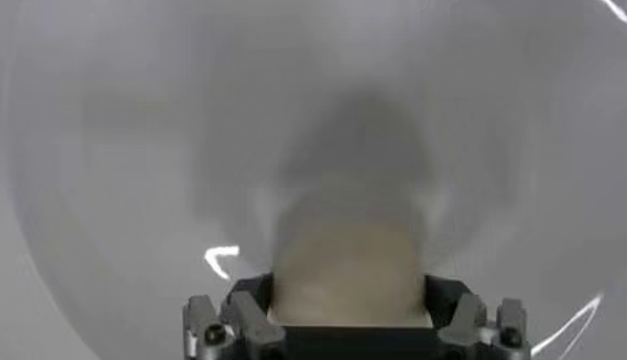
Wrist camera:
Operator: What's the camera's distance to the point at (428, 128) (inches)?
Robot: 9.4 in
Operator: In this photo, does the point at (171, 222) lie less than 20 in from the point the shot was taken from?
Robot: yes
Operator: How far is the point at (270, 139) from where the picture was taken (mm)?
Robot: 238 mm
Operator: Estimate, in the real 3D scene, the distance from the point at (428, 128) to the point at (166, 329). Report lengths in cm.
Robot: 17.2 cm
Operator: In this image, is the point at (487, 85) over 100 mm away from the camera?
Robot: yes
